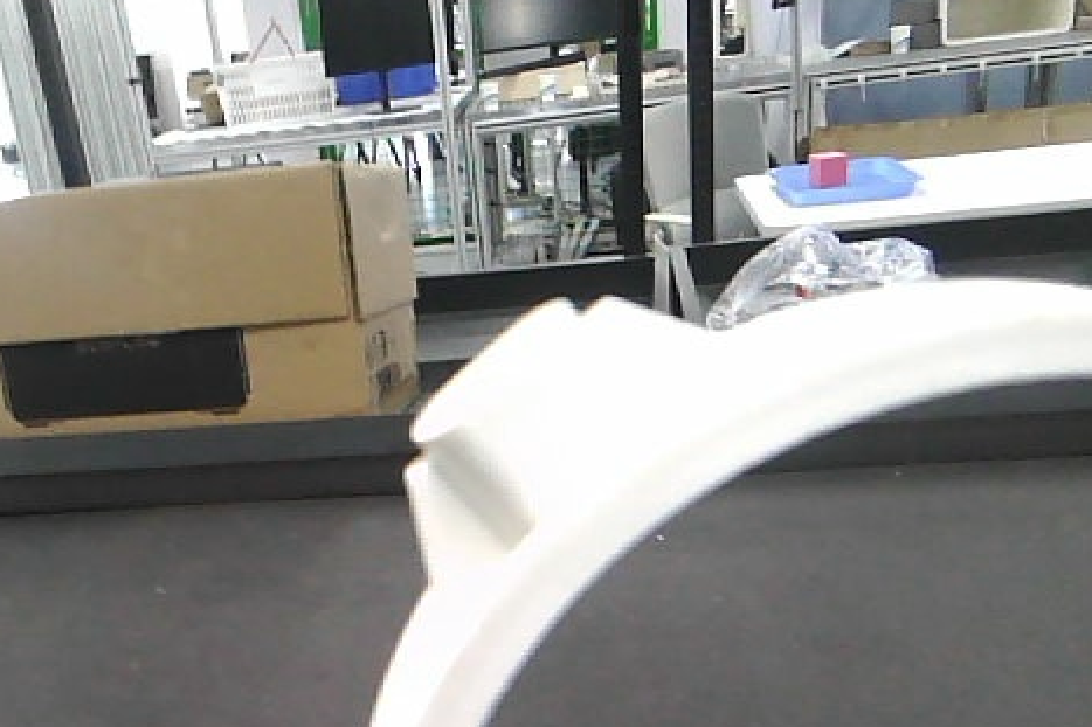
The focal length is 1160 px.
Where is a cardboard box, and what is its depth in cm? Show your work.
Position in the image: (211, 298)
Edges: (132, 183), (154, 425)
Size in the image = √((154 − 132)² + (425 − 183)²) = 243 px
Physical size ≈ 21.5 cm
Depth = focal length × physical size ÷ size in the image = 1160 × 21.5 ÷ 243 = 102.6 cm
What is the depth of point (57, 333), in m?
1.049
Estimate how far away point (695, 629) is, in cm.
75.7
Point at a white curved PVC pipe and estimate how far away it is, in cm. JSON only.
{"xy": [606, 414], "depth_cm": 8.6}
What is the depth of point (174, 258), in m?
1.004
